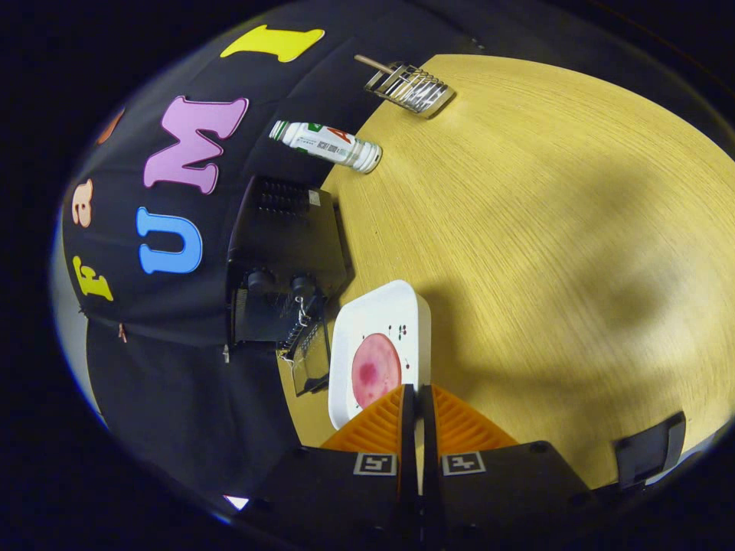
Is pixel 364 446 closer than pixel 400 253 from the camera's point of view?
Yes

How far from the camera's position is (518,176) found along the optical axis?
0.589 ft

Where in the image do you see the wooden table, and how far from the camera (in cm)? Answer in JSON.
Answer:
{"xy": [575, 252], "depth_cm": 13.8}

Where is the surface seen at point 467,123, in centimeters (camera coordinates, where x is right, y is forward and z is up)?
(10.6, 23.2, 21.3)

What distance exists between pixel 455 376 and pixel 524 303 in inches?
4.37

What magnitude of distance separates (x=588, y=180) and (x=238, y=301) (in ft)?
1.486

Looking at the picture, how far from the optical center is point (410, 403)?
0.378ft

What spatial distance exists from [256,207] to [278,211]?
0.038 m

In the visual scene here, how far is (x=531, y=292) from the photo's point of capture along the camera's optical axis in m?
0.167

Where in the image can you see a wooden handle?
(368, 62)

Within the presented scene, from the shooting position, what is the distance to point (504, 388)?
173mm

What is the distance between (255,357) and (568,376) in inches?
51.36

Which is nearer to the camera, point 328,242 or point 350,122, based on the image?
point 328,242

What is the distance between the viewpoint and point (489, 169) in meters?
0.206

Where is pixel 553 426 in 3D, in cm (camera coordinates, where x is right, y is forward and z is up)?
(14.2, 12.4, -14.3)

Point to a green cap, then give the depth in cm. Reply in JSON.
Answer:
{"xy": [279, 131], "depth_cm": 30.3}

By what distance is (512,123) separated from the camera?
0.181 metres

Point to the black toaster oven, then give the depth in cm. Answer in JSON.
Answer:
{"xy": [285, 246], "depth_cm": 33.9}

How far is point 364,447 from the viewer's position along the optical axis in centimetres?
7.9

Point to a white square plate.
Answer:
[376, 318]

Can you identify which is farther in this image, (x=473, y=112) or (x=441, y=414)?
(x=473, y=112)

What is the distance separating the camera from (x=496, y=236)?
0.652 feet
